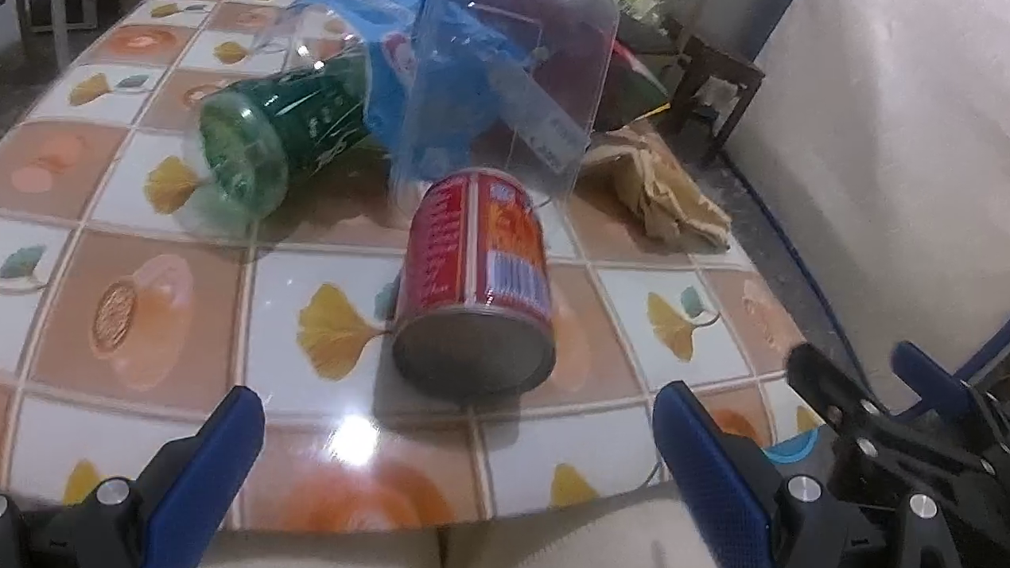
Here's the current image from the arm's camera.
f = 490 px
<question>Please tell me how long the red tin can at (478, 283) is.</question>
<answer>Probably 10.3cm.</answer>
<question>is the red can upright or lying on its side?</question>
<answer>it's lying on its side.</answer>
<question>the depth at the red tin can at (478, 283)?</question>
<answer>It's 17.3cm away.</answer>
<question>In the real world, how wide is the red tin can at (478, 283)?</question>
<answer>I'd say 5.9cm.</answer>
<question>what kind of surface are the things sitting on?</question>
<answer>a table with a tile-and-leaf pattern</answer>
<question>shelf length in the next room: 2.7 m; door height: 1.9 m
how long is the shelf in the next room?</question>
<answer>2.7 m</answer>
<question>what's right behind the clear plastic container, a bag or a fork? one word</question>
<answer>bag</answer>
